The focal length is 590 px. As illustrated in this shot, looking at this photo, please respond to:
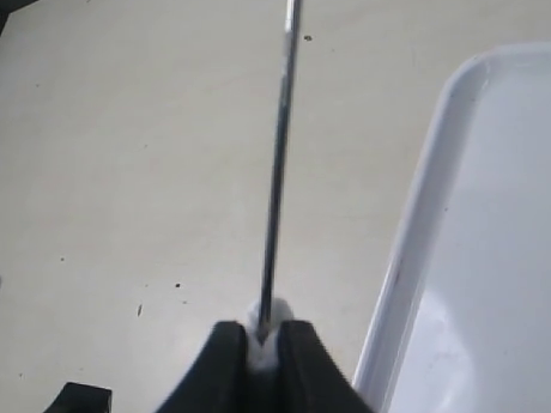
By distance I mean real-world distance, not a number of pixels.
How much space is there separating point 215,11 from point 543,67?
0.33m

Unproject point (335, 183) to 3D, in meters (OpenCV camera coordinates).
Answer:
(0.039, -0.015, 0.377)

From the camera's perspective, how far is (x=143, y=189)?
0.52m

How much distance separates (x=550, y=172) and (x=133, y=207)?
1.128 feet

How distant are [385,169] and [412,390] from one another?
0.13 meters

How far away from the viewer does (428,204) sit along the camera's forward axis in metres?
0.32

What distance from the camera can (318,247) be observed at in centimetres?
36.7

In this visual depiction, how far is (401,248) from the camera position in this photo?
0.32 meters

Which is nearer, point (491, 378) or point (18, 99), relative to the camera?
point (491, 378)

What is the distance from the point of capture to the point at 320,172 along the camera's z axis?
0.39 m

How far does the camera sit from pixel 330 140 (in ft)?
1.29

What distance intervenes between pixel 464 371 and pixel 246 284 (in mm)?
159

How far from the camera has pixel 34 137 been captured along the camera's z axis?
28.11 inches

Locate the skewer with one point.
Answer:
(280, 135)

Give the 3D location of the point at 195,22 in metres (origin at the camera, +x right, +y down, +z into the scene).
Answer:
(-0.077, -0.177, 0.568)

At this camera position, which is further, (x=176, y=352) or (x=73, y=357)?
(x=73, y=357)

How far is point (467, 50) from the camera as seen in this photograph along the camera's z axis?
35.0 cm

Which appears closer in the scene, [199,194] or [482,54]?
[482,54]
